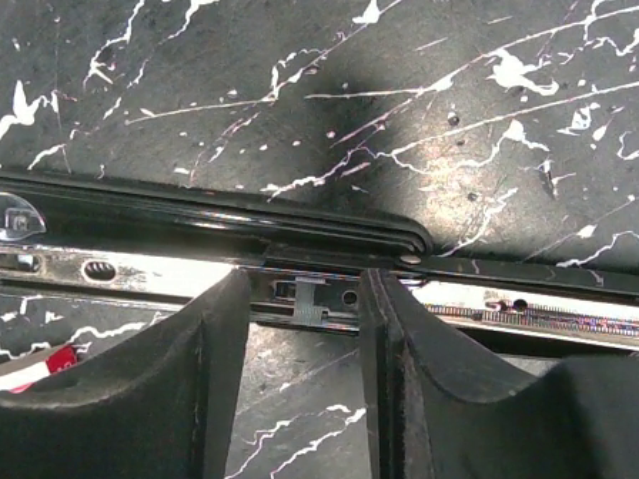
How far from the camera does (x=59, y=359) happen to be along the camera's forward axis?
0.190 meters

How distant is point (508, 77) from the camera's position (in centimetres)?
16.9

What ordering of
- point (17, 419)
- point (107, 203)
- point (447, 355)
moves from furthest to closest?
point (107, 203), point (447, 355), point (17, 419)

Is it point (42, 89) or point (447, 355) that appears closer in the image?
point (447, 355)

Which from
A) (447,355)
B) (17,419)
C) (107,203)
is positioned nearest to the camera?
(17,419)

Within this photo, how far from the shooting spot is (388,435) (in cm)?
10.4

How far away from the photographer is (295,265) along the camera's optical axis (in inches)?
6.41

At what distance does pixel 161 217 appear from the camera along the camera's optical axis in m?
0.181

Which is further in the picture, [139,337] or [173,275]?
[173,275]

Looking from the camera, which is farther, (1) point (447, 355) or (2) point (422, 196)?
(2) point (422, 196)

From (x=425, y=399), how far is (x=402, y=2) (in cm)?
13.4

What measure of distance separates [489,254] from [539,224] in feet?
0.060

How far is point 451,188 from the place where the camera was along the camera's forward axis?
0.177 metres

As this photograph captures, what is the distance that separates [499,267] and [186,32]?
122 mm

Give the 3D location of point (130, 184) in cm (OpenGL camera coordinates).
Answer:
(-6.2, 1.8, -18.4)

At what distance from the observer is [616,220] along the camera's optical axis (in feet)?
0.575

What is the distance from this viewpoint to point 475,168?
17.5 centimetres

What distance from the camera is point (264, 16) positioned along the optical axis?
0.170 m

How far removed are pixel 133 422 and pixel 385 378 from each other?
0.187ft

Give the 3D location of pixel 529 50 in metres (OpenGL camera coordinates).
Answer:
(0.064, 0.058, -0.167)

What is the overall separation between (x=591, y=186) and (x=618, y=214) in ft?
0.042

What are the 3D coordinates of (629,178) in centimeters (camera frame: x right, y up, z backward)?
(9.8, 1.9, -17.2)

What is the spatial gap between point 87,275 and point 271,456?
91mm
